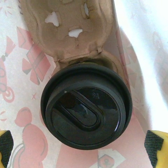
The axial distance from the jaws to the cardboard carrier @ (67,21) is 162 mm.
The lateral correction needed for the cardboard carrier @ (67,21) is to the left.
